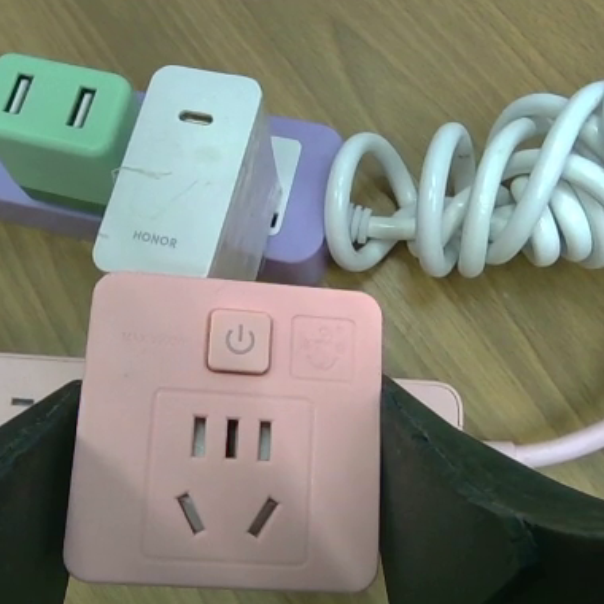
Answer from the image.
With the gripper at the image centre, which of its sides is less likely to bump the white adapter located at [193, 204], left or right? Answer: Right.
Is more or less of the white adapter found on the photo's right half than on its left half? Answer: Less.
